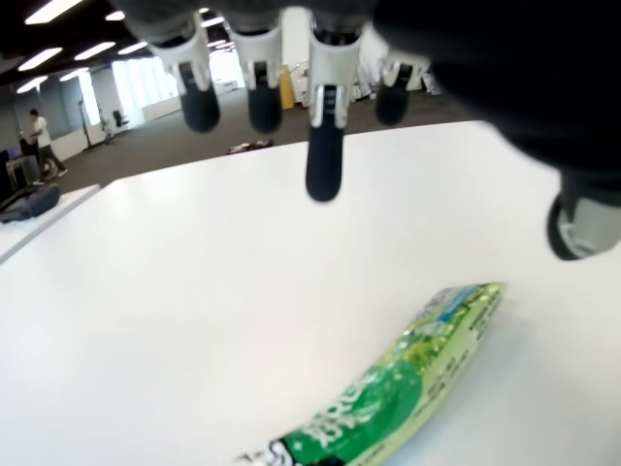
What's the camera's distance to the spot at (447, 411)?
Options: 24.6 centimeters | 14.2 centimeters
14.2 centimeters
